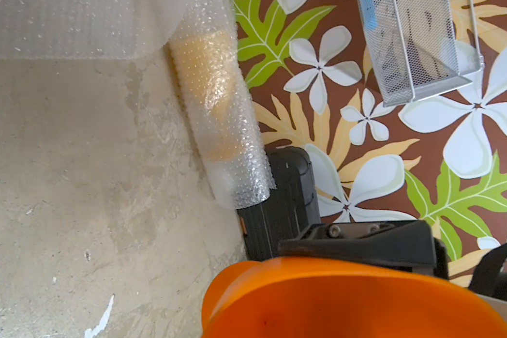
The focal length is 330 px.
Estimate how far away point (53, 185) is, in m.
0.29
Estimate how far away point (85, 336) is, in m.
0.30
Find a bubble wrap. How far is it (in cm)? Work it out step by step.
Location: (204, 45)
Opposite edges: (183, 100), (246, 86)
Apparent size = sqrt((246 - 183)^2 + (100 - 86)^2) = 65 px
Real size ≈ 9.3 cm
Depth = focal length * real size / apparent size = 330 * 9.3 / 65 = 47.2 cm
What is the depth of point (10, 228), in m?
0.25
